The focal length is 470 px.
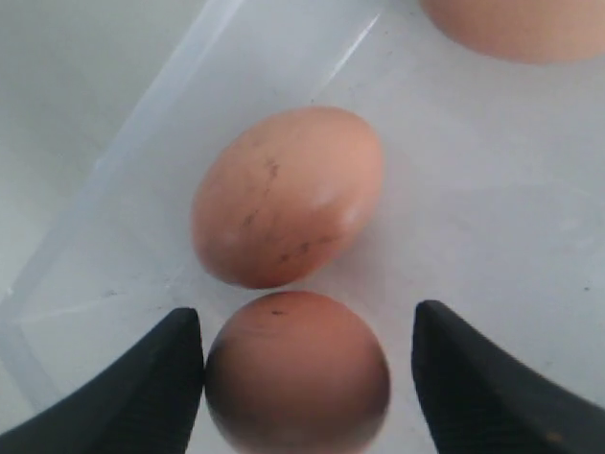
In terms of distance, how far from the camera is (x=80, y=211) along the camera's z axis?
0.627 feet

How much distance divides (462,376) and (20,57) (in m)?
0.21

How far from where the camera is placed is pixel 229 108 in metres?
0.16

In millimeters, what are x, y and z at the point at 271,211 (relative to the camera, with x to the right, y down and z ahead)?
(-7, -4, 110)

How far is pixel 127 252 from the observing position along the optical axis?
0.598 ft

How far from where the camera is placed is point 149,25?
0.17 m

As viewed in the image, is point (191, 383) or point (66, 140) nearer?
point (191, 383)

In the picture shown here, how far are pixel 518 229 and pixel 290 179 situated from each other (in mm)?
68

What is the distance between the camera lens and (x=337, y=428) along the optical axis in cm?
10.1

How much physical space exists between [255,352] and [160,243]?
0.09 metres

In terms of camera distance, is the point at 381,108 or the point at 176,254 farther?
the point at 176,254

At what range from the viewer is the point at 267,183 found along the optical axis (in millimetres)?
111

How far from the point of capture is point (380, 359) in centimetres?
11.2

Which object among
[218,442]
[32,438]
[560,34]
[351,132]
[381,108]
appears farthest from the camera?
[218,442]

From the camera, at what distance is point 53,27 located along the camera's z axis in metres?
0.19

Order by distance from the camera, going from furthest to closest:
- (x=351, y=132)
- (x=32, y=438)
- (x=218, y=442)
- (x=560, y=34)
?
(x=218, y=442)
(x=351, y=132)
(x=560, y=34)
(x=32, y=438)

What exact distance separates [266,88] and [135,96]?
0.182 feet

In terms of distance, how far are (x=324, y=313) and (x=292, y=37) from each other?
9.3 centimetres

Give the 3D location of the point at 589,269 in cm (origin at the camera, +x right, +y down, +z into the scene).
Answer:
(7.6, 1.1, 12.7)

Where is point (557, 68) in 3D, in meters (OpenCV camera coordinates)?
(0.069, -0.043, 0.127)

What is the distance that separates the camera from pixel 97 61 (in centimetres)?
18.5

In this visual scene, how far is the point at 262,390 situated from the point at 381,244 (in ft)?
0.20

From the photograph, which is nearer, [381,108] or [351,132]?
[351,132]
